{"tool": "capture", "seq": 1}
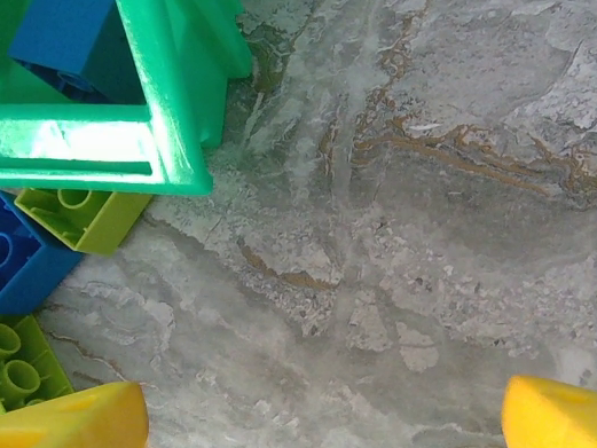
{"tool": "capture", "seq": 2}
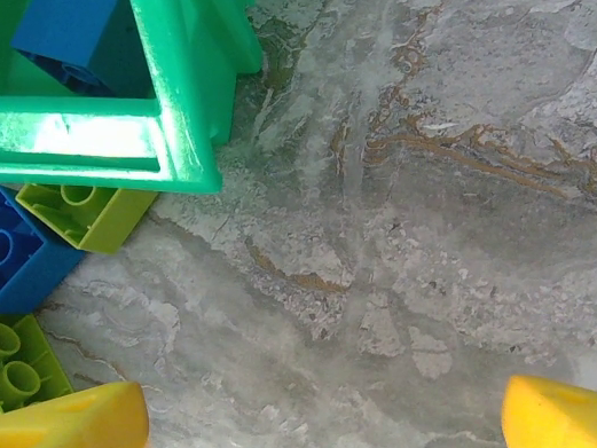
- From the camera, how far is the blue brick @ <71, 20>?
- 150 mm
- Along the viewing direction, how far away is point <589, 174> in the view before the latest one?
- 140 mm
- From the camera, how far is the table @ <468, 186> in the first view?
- 149 mm
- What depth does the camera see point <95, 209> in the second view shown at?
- 153 mm
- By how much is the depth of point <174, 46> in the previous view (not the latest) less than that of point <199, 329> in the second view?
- 42 mm
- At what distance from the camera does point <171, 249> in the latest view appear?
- 165 mm
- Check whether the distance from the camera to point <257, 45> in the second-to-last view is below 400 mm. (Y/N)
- Y
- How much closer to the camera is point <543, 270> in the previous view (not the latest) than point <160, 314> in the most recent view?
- 23 mm
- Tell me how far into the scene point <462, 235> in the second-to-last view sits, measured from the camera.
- 146 mm
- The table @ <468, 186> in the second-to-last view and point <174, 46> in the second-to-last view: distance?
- 100 mm
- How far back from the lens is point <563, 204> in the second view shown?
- 137 mm
